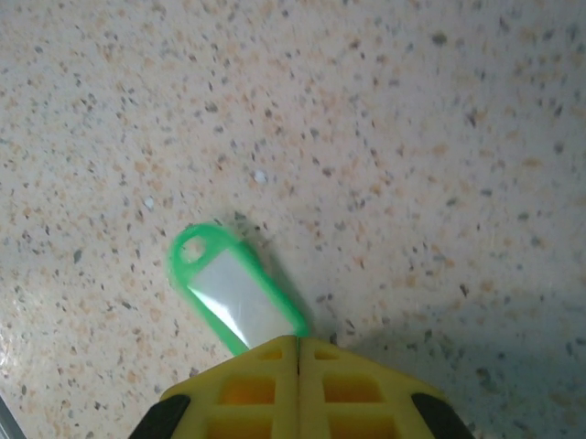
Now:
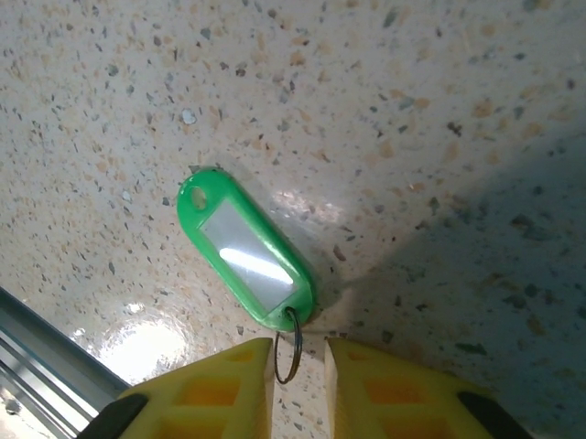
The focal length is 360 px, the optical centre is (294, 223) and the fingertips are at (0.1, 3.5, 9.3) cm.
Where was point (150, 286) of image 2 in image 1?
[113, 292]
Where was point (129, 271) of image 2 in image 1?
[98, 268]
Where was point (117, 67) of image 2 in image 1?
[218, 108]
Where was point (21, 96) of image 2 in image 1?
[95, 71]
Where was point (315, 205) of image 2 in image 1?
[334, 294]
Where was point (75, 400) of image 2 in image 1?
out of view
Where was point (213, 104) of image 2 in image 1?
[289, 180]
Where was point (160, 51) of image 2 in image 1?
[266, 121]
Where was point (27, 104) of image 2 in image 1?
[96, 79]
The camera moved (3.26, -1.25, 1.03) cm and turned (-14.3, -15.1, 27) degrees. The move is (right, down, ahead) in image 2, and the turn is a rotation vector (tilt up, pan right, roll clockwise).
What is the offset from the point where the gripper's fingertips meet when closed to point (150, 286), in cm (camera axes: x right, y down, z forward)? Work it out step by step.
Match in image 1: (113, 292)
Lens distortion: small
With the camera's turn undone = (113, 292) rotated by (14.3, 15.1, -27) degrees = (246, 248)
Shift in x = 246 − 150 = 96 px
Pixels from centre = 246 − 294 = -48 px
Depth = (focal length × move right − pixels from centre × move ahead) ÷ shift = (360 × 3.26 − (-48) × 1.03) ÷ 96 = (1173.6 − (-49.44)) ÷ 96 = 1223.04 ÷ 96 = 12.7 cm
Right of the camera = (x − centre x) × depth ÷ focal length = (150 − 294) × 12.7 ÷ 360 = -5.1 cm
Down from the camera = (y − centre y) × depth ÷ focal length = (286 − 223) × 12.7 ÷ 360 = 2.2 cm
Offset = (right, down, depth) − fingertips = (-5.1, 2.2, 12.7) − (0.1, 3.5, 9.3) = (-5.2, -1.3, 3.4) cm
Between the fingers? no
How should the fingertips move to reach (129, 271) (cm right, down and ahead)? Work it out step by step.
Match in image 1: (98, 268)
Lens distortion: small
With the camera's turn undone = (98, 268) rotated by (14.3, 15.1, -27) degrees = (225, 235)
Shift in x = 225 − 129 = 96 px
Pixels from centre = 225 − 294 = -69 px
Depth = (focal length × move right − pixels from centre × move ahead) ÷ shift = (360 × 3.26 − (-69) × 1.03) ÷ 96 = (1173.6 − (-71.07)) ÷ 96 = 1244.67 ÷ 96 = 13.0 cm
Right of the camera = (x − centre x) × depth ÷ focal length = (129 − 294) × 13.0 ÷ 360 = -6.0 cm
Down from the camera = (y − centre y) × depth ÷ focal length = (271 − 223) × 13.0 ÷ 360 = 1.7 cm
Offset = (right, down, depth) − fingertips = (-6.0, 1.7, 13.0) − (0.1, 3.5, 9.3) = (-6.1, -1.8, 3.7) cm
Between the fingers? no
